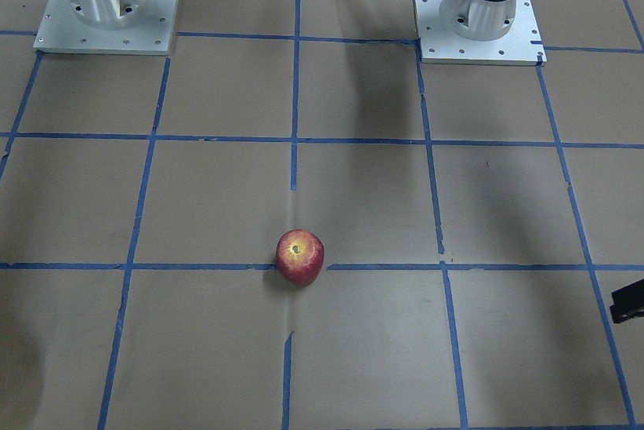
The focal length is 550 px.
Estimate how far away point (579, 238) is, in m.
0.900
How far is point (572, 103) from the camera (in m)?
1.039
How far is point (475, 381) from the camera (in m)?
0.780
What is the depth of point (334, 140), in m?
0.979
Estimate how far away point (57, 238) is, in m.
0.861
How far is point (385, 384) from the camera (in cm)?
77.1
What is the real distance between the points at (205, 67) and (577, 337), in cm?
79.2
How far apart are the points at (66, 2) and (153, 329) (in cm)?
69.6
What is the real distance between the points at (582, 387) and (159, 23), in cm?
97.8
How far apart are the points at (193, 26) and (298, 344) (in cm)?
66.8
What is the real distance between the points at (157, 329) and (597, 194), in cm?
75.1
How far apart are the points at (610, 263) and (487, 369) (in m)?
0.279
